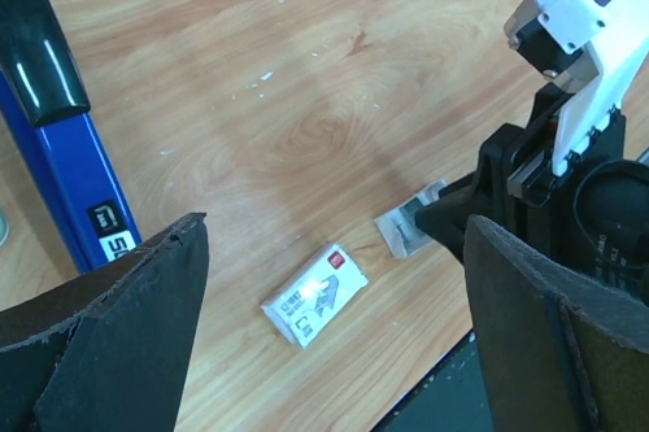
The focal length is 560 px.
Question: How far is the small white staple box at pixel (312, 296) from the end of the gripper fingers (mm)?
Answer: 171

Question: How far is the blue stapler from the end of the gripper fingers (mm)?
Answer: 161

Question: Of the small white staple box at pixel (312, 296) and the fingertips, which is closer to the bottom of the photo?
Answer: the small white staple box at pixel (312, 296)

